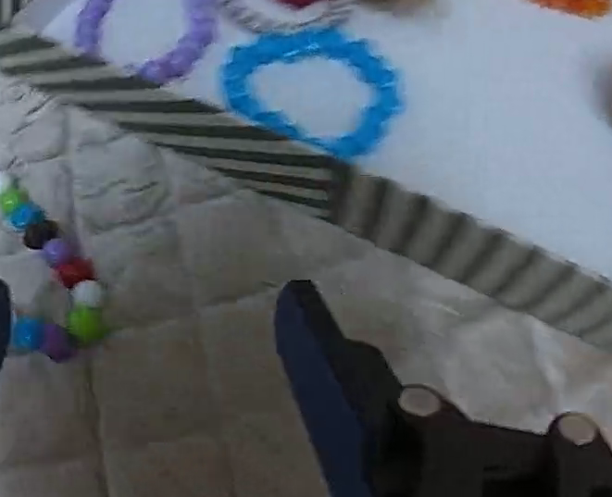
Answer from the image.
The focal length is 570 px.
the depth at pixel (137, 242)? In cm, please. Answer in JSON.
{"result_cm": 17.3}

I need to know which of pixel (481, 119) and pixel (37, 347) is farther from the camera. Answer in JSON.
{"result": "pixel (481, 119)"}

Say the depth of pixel (563, 104). In cm, please. Answer in JSON.
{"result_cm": 20.7}

How far from the camera would you say pixel (198, 457) is? In cm, please. Answer in JSON.
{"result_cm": 14.5}

How far away from the viewer does pixel (54, 227) sit? In cm, please. Answer in JSON.
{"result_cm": 16.7}

Looking at this photo, what's the depth of pixel (335, 333)? In cm, please. Answer in JSON.
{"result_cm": 10.4}

